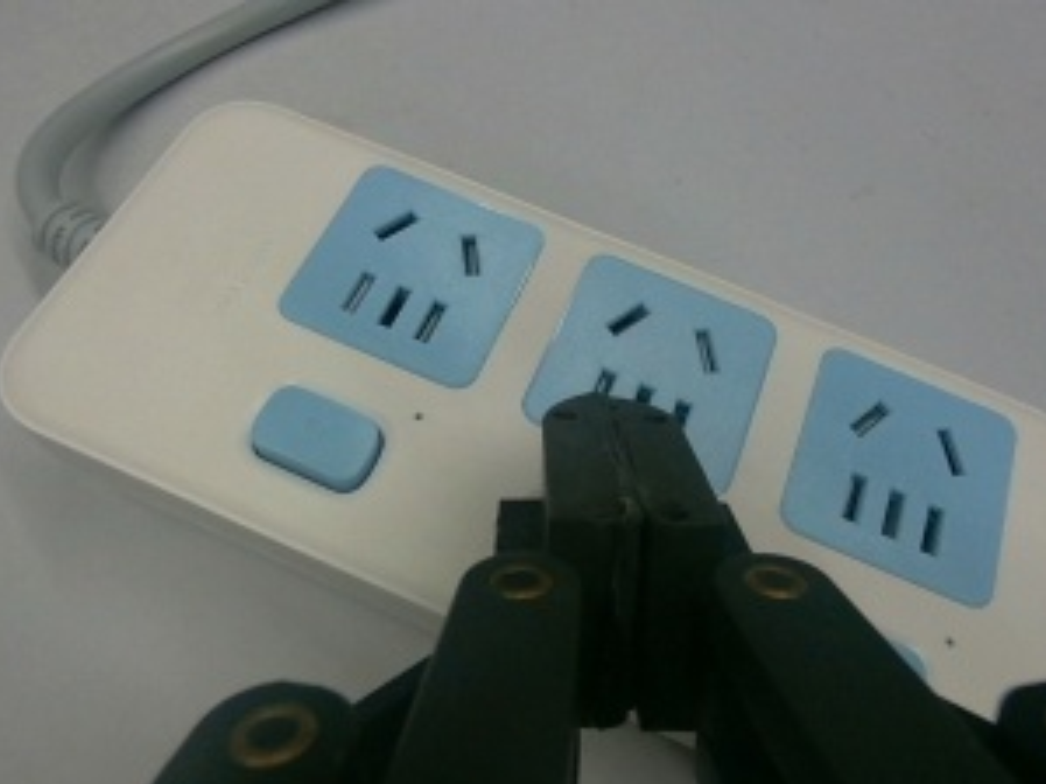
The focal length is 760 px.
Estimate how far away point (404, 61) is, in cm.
18.3
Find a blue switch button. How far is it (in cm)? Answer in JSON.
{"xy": [316, 435], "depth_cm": 11.1}
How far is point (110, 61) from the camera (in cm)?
17.5
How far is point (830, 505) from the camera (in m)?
0.115
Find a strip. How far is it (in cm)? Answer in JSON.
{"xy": [232, 383], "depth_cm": 11.4}
